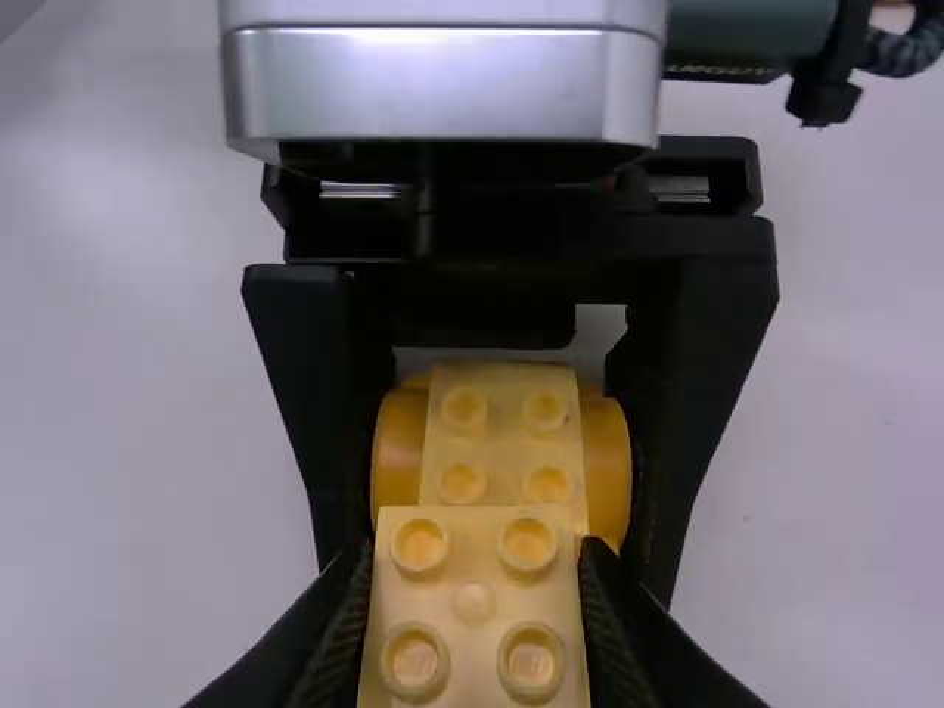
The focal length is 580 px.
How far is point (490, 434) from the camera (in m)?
0.11
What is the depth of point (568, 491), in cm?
10.4
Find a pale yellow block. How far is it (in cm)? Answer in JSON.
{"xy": [503, 446], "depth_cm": 11.0}
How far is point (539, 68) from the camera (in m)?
0.05
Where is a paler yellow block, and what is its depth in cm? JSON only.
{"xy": [474, 626], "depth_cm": 8.7}
